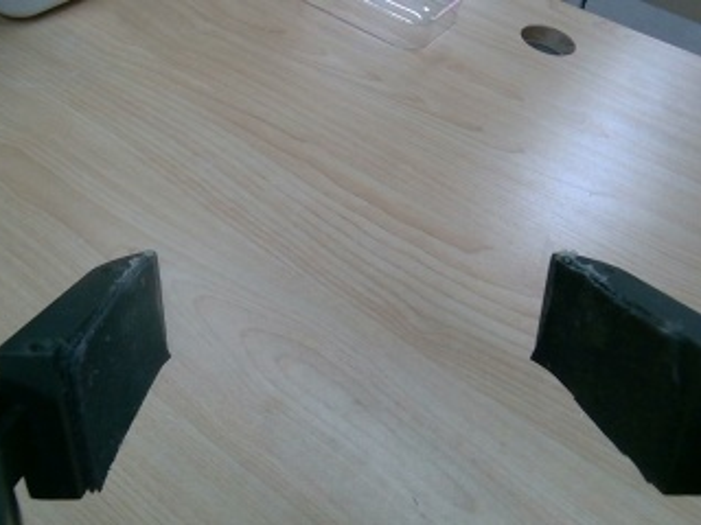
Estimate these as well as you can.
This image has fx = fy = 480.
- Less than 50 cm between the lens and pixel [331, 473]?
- Yes
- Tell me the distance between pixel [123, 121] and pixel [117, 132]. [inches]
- ~0.4 in
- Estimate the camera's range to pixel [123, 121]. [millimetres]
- ~295 mm
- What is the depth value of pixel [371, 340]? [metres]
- ~0.226 m
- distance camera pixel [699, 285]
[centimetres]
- ~27.1 cm
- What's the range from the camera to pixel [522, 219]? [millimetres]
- ~285 mm
